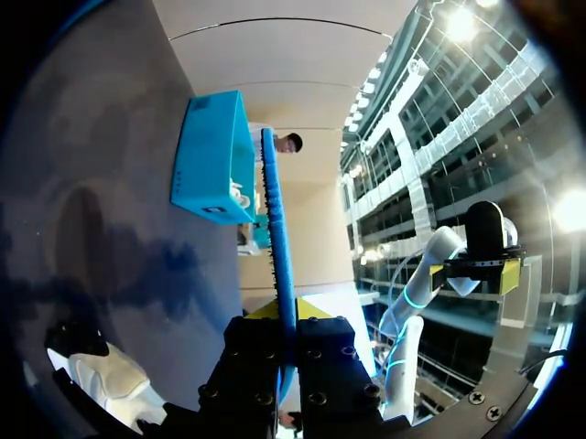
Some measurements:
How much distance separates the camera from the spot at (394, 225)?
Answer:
5.87m.
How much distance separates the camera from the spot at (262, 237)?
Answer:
2.00m.
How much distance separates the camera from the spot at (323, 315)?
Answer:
0.08m.
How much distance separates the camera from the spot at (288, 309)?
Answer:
0.07m.
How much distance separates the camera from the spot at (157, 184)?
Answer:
0.30m.
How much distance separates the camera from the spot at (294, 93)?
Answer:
1.71m.
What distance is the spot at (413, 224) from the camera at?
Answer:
Somewhere near 4.92m.
